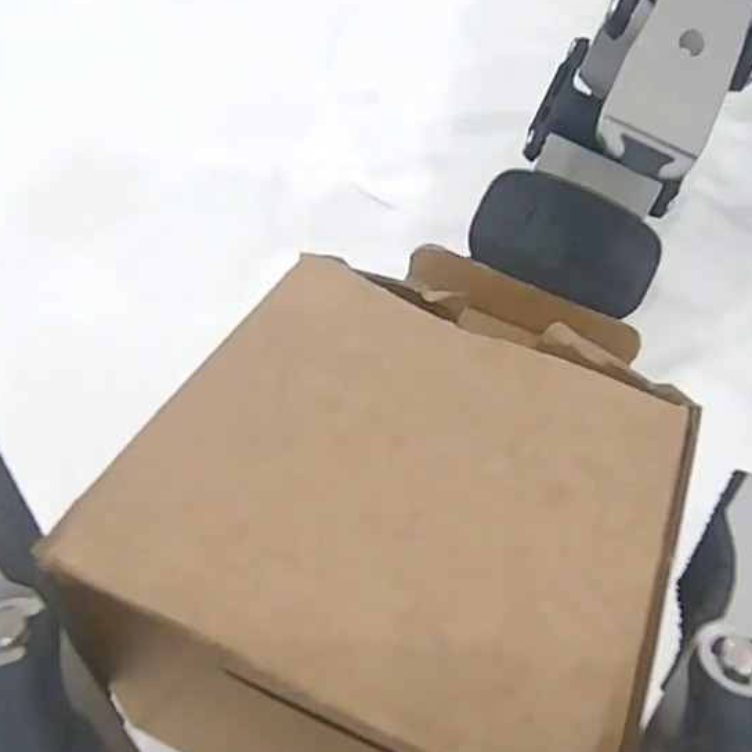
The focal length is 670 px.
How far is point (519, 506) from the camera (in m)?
0.101
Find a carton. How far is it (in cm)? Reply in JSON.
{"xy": [426, 396], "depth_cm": 11.2}
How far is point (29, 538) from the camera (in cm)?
9.6
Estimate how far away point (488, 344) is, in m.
0.120
